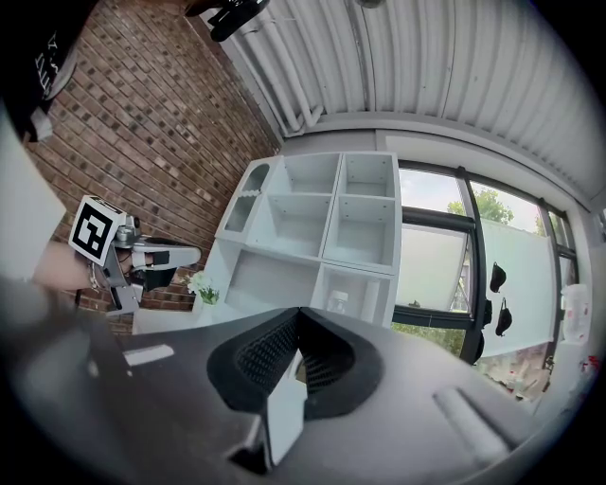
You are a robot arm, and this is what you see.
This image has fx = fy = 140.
**Estimate depth: the point at [295, 236].
1. 91.4cm 2. 176.0cm**
1.

**Give the 3D distance separating the point at [403, 277] and the point at [403, 264].
1. 18.4cm 2. 3.4cm 3. 6.0cm 4. 10.5cm**
4.

**Kindly provide the distance between the point at [216, 228] and the point at [352, 224].
1. 171.2cm 2. 316.1cm 3. 92.7cm 4. 50.2cm**
3.

**Which is farther out, the point at [281, 213] or the point at [352, 224]?
1. the point at [281, 213] 2. the point at [352, 224]**
1.

**which is deeper the point at [403, 277] or the point at [295, 280]
1. the point at [295, 280] 2. the point at [403, 277]**
2.

**I'd like the distance from the camera to the point at [403, 264].
1. 106.2cm 2. 218.9cm**
1.

